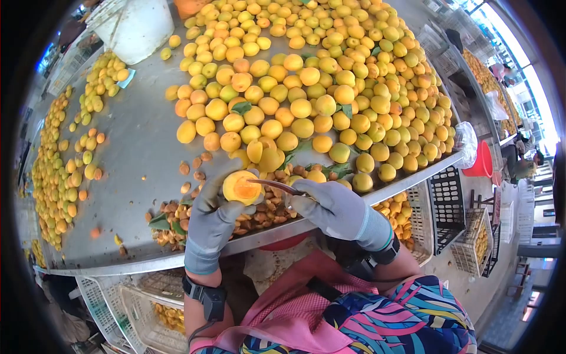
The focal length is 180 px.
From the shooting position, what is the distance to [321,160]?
0.41m

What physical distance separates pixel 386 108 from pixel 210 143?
0.41 m

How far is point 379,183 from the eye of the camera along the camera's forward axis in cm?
42.8

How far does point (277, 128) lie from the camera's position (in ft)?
1.19

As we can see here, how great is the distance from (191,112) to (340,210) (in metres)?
0.37

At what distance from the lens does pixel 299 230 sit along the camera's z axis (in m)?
0.33

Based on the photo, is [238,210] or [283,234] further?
[283,234]

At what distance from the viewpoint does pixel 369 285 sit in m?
0.35

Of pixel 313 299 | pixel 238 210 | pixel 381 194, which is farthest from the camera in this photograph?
pixel 381 194

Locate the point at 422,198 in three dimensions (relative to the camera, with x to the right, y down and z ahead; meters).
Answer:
(0.562, 0.064, 0.629)

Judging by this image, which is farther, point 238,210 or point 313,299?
point 313,299

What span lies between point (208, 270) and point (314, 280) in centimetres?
23.8

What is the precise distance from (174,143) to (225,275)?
0.37 meters

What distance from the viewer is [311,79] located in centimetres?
36.4

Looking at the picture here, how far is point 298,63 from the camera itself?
368 millimetres

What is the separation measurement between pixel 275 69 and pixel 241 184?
32.7 centimetres

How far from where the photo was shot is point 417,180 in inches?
15.30

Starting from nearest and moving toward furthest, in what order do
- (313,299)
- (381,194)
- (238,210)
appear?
(238,210), (313,299), (381,194)

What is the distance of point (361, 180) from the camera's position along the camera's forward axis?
0.38 meters

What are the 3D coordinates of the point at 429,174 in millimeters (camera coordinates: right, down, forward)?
(385, -24, 399)

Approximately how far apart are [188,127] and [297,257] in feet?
2.18

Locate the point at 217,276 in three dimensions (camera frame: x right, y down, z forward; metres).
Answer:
(-0.124, 0.157, 0.260)

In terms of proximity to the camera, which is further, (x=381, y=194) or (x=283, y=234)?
(x=381, y=194)
